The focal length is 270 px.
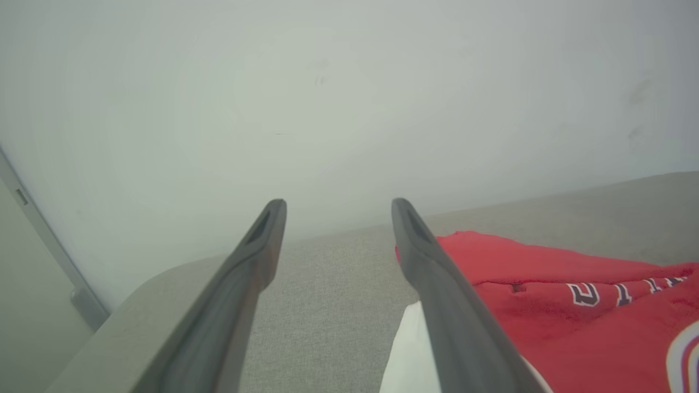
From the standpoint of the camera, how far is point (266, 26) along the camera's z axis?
50.1cm

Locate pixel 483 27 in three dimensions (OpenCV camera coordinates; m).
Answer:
(0.272, -0.325, 0.525)

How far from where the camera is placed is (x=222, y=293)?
0.07m

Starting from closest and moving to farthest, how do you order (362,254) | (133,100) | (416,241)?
(416,241) → (362,254) → (133,100)

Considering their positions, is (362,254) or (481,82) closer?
(362,254)

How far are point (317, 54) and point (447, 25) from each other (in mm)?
264

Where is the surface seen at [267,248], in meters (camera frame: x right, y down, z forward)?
(-0.025, 0.019, 0.084)

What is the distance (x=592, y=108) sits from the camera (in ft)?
1.98

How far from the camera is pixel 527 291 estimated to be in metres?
0.24

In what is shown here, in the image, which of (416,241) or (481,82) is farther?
(481,82)

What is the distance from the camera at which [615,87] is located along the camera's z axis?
588mm

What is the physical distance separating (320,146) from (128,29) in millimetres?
427

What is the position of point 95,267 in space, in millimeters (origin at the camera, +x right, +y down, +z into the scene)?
(-670, 209, 676)

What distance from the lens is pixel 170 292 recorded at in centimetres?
40.3

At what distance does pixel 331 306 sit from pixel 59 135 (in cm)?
68.8

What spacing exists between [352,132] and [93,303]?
84.3 centimetres

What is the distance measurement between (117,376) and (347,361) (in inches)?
10.10

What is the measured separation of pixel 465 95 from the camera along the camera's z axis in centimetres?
57.1

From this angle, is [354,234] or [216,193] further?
[216,193]

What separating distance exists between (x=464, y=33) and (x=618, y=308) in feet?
1.70

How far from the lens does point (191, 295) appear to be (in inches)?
15.06

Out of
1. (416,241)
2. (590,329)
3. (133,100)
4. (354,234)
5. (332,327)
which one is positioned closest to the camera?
(416,241)

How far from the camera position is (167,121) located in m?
0.55
